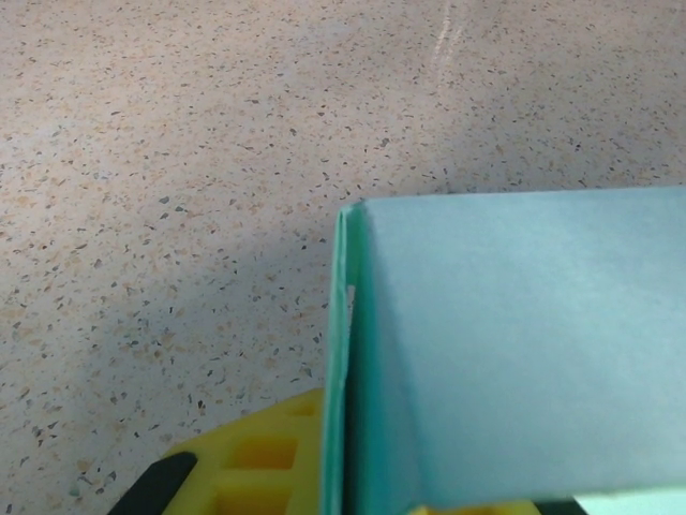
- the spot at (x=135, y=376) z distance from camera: 14.1 cm
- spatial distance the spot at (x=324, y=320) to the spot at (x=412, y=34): 21.1 cm
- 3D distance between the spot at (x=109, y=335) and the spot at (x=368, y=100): 17.1 cm
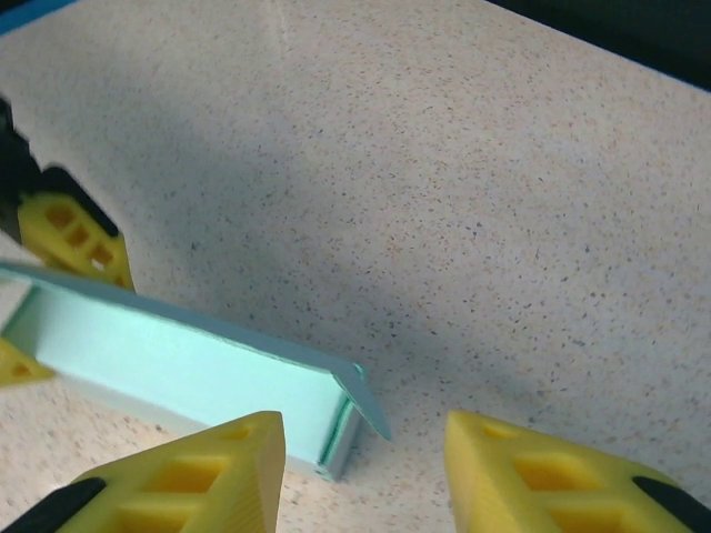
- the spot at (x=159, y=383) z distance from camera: 16.8 cm
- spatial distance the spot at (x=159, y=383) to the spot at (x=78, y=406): 16.1 cm
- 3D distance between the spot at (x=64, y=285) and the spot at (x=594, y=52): 48.7 cm
